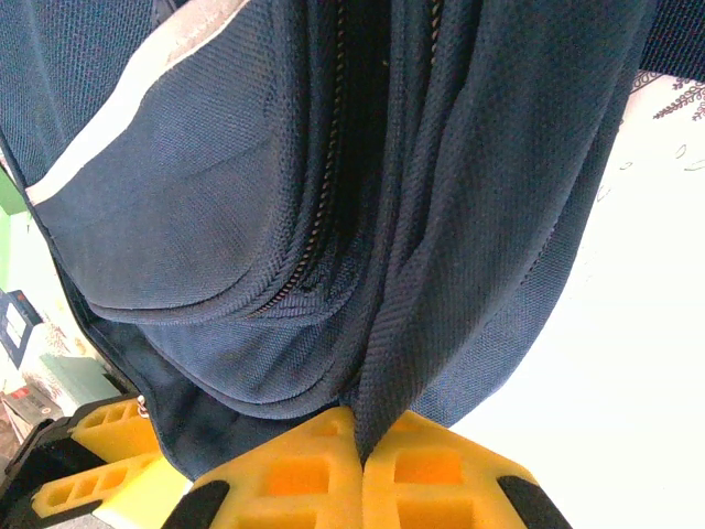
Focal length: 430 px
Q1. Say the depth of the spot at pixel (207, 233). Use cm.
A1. Approximately 10.8 cm

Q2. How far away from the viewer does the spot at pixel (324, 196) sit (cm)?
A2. Approximately 9.1 cm

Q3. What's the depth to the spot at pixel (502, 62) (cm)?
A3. Approximately 6.3 cm

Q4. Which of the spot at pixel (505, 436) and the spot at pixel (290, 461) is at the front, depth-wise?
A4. The spot at pixel (290, 461)

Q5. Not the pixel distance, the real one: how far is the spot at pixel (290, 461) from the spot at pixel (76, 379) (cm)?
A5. Approximately 46.9 cm

